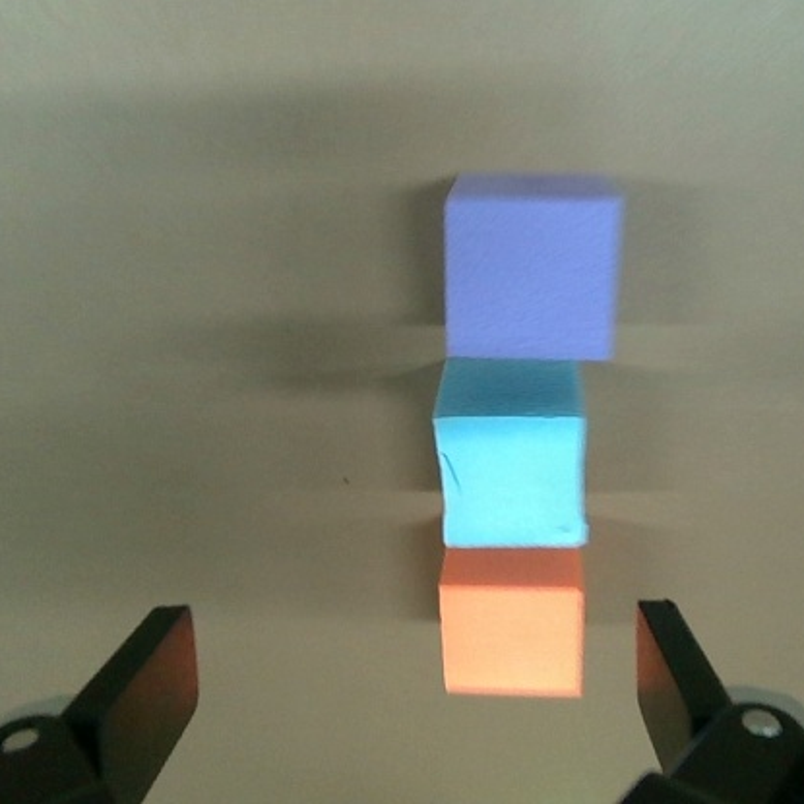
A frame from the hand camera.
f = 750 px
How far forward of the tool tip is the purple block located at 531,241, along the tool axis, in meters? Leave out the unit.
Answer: 0.098
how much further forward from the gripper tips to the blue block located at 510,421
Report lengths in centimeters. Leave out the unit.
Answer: 11.9
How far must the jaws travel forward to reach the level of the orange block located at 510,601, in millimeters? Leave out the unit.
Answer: 148
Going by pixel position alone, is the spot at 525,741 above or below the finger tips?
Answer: Below.
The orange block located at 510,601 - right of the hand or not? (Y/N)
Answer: Y.
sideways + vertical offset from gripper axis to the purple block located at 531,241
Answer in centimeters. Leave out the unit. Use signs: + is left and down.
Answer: [-3.4, -8.3]
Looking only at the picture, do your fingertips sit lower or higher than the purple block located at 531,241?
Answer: Lower.
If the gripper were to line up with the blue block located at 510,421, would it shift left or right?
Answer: right
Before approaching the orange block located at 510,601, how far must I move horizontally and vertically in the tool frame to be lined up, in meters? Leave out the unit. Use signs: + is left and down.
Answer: [-0.031, 0.068]
